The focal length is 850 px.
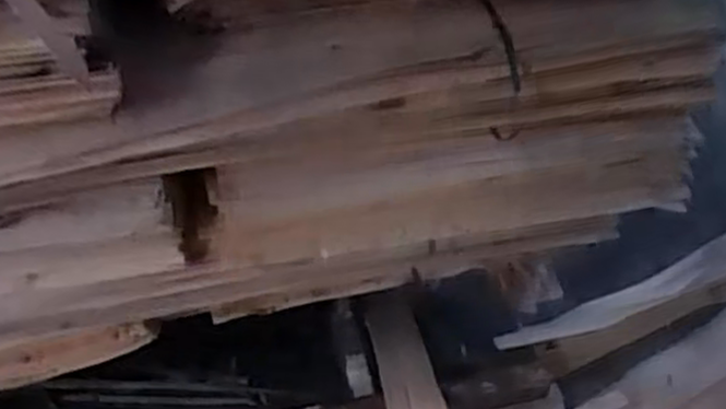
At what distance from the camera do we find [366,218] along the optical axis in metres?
1.034

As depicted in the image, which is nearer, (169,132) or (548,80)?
(169,132)

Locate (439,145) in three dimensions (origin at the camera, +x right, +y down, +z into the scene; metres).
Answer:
(0.095, -0.071, 1.050)

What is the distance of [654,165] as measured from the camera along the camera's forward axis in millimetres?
1172

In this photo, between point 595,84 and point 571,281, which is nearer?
point 595,84

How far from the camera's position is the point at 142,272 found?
1007 millimetres

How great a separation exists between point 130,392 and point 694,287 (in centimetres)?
111.0

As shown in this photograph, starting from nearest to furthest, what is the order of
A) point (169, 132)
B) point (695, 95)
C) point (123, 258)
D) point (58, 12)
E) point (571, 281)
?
point (58, 12) < point (169, 132) < point (123, 258) < point (695, 95) < point (571, 281)

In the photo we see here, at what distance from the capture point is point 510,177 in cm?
109.6

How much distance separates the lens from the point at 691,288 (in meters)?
1.685

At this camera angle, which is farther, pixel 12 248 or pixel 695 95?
pixel 695 95

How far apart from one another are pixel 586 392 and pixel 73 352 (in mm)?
853

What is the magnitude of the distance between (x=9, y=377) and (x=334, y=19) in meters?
0.587

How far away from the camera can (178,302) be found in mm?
1071

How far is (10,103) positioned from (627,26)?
2.232 ft

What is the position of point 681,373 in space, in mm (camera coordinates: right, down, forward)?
(603, 318, 1517)

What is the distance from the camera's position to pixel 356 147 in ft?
3.294

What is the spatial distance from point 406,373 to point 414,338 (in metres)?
0.094

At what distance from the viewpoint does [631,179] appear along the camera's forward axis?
45.81 inches

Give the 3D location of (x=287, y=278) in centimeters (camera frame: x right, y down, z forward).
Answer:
(-9.0, 9.3, 108.4)

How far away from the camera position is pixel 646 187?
1135 mm

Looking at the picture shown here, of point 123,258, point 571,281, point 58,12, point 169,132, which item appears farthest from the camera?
point 571,281

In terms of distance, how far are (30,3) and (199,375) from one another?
36.51 inches
